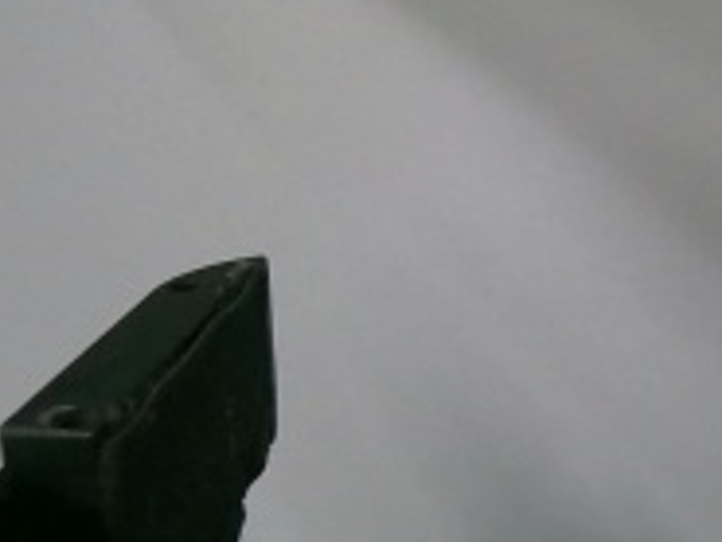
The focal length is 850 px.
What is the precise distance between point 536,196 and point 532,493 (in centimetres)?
7.1

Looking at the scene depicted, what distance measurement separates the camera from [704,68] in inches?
7.89

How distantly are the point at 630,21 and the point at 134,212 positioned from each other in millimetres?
140

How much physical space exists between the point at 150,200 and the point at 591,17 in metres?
0.127

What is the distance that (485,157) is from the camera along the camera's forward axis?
204 millimetres

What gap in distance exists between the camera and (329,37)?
0.251 metres

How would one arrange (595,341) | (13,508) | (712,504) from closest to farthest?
(13,508)
(712,504)
(595,341)

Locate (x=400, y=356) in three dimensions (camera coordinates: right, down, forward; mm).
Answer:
(9, 18, 179)

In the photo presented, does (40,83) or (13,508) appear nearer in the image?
(13,508)

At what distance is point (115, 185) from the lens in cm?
23.9

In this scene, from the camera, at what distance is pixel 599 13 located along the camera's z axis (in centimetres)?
22.3

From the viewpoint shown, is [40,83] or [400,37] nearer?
[400,37]

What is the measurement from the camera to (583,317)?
0.170 metres

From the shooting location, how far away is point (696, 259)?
0.169m

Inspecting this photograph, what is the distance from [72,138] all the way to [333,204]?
0.297ft

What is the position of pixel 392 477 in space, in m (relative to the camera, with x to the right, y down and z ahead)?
(0.007, 0.039, 0.164)

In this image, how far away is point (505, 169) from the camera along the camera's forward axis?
0.201 m

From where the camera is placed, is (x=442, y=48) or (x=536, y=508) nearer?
(x=536, y=508)

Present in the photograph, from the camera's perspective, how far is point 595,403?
0.158m

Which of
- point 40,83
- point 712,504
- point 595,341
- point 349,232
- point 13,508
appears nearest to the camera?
point 13,508

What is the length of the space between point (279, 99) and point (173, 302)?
159 mm

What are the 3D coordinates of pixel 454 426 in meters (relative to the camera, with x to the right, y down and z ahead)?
(0.019, 0.030, 0.165)

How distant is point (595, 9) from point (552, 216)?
2.89 inches
